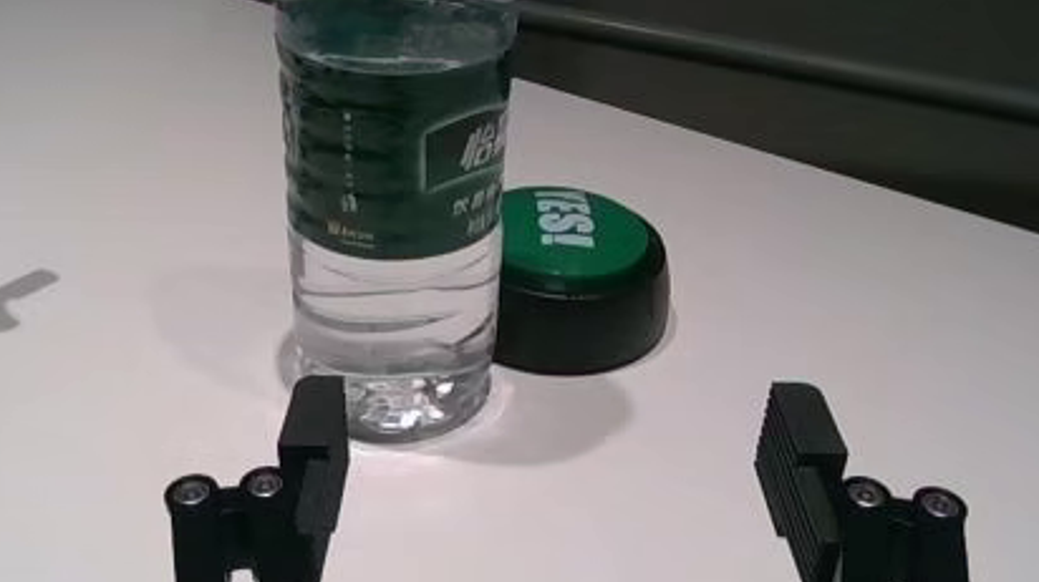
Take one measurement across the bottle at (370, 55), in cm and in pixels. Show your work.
Physical size ~ 5.6 cm
Endpoints: (281, 55), (505, 55)
Apparent size = 505 - 281 = 224 px
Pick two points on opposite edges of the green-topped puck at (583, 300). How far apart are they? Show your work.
Physical size ~ 6.5 cm
Endpoints: (580, 373), (589, 191)
Apparent size = sqrt((589 - 580)**2 + (373 - 191)**2) = 182 px
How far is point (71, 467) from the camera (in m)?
0.287
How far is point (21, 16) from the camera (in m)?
0.584
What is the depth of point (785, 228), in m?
0.431
